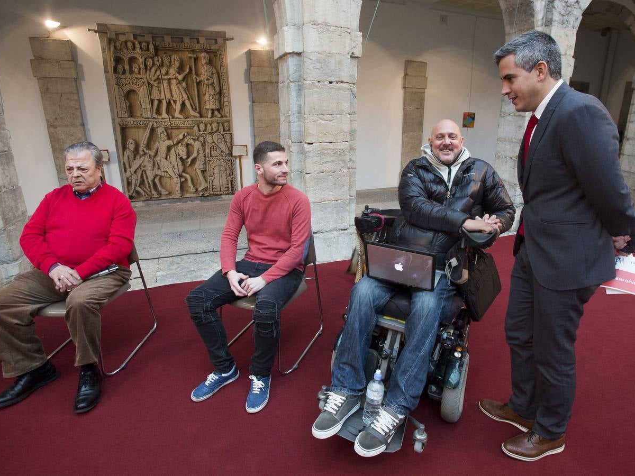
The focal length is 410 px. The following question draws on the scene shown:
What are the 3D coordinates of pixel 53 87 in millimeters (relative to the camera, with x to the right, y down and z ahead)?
(-3637, -2087, 5761)

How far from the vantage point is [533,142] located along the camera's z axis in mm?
1600

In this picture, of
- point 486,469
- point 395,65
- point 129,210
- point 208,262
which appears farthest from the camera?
point 395,65

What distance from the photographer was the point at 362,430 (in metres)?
1.88

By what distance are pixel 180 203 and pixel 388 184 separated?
13.4 feet

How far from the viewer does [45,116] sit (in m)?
5.89

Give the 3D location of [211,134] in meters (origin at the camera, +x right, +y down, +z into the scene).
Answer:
(-1.74, -1.70, 6.75)

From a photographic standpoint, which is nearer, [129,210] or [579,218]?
[579,218]

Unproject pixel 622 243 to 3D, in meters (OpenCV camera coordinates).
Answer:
(1.25, 0.02, 1.61)

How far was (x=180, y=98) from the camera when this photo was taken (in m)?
6.47

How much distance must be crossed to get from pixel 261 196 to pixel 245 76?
4.81 m

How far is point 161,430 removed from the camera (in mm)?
2145

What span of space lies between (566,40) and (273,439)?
17.5ft

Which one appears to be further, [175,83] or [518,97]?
[175,83]

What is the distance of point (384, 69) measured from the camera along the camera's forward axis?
298 inches

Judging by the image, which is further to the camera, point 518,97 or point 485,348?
point 485,348

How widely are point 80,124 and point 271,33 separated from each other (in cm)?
324

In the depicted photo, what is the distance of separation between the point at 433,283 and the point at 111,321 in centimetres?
255

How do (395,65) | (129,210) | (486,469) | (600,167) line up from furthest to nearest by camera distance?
(395,65)
(129,210)
(486,469)
(600,167)

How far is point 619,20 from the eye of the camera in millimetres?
8564

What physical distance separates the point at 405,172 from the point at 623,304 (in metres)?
2.45

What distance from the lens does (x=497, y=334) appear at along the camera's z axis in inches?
116

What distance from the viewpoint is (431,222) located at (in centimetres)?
223
